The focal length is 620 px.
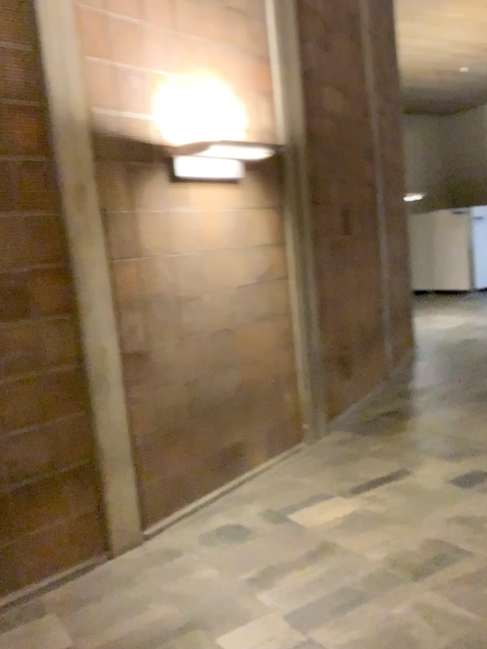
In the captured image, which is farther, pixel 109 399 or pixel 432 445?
pixel 432 445

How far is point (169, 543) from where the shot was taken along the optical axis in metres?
3.34

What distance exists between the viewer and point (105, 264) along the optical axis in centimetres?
324

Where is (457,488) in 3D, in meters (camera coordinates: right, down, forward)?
(1.28, 0.98, 3.71)

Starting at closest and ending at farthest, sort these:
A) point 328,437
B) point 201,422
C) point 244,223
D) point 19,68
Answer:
point 19,68
point 201,422
point 244,223
point 328,437

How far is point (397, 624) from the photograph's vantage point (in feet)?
8.09

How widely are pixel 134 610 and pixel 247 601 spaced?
1.66ft

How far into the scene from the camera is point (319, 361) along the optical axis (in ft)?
16.1

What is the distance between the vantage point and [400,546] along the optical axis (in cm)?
308

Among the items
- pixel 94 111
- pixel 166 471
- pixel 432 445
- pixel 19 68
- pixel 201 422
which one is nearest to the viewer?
pixel 19 68

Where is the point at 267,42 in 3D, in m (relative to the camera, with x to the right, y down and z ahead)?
(0.17, -1.97, 4.39)

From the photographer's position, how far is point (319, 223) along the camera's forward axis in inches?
194

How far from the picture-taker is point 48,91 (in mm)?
2997

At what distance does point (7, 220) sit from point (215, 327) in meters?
1.52

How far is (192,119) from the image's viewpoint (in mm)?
3789

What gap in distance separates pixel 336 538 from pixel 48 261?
6.66 ft

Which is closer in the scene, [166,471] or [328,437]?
[166,471]

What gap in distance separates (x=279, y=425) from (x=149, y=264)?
1.67 meters

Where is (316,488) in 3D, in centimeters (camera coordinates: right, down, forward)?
(46, 104, 390)

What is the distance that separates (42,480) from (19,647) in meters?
0.75

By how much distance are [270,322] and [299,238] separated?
2.39 ft

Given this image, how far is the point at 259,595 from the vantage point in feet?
9.05

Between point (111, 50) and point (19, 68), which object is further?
point (111, 50)
